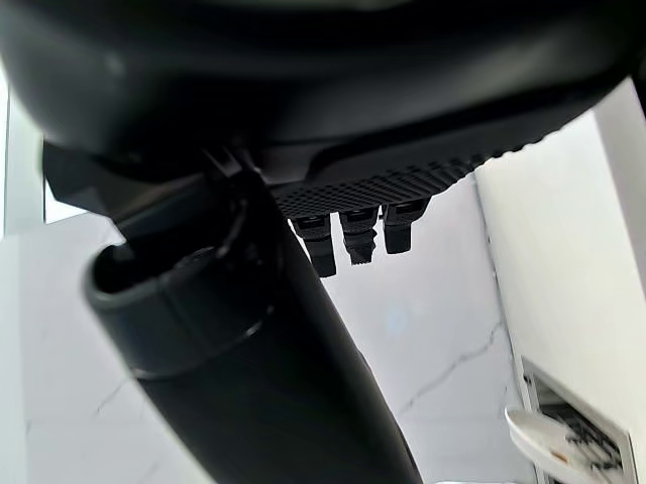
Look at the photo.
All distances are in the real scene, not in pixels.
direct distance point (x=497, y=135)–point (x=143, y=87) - 2.6 in
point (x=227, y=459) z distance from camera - 2.4 in
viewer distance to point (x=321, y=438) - 2.4 in
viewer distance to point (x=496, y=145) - 2.8 in
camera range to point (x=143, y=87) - 1.7 in
